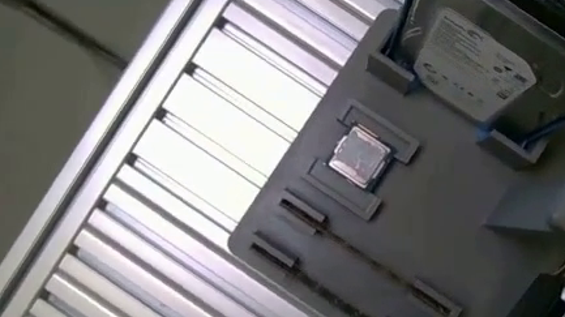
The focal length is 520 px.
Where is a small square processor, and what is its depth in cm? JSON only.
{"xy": [359, 159], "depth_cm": 35.0}
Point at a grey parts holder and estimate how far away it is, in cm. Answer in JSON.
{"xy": [390, 253], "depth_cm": 36.2}
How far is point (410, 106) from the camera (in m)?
0.360
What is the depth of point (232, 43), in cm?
37.0
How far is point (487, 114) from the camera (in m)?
0.329
